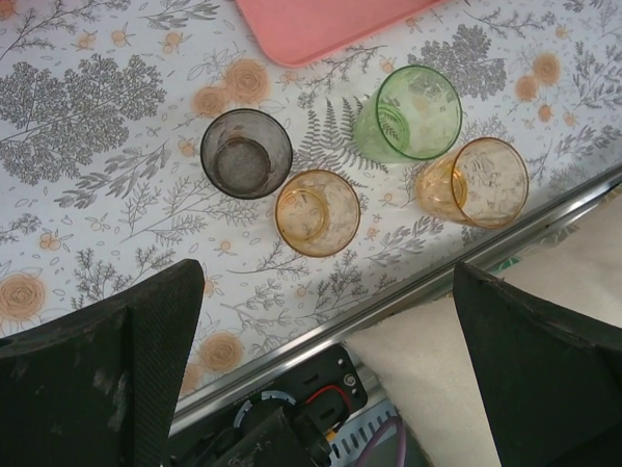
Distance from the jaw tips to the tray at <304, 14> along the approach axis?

About 34.6 cm along the axis.

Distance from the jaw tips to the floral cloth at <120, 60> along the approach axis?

About 26.8 cm along the axis.

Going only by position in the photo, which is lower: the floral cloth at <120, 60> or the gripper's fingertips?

In the photo, the gripper's fingertips appear lower than the floral cloth at <120, 60>.

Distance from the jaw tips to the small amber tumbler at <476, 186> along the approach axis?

About 24.8 cm along the axis.

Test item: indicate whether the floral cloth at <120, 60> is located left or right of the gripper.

I'm going with left.

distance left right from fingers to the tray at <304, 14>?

Something like 2.5 cm left.

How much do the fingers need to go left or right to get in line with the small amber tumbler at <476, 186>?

Approximately 17.1 cm right.

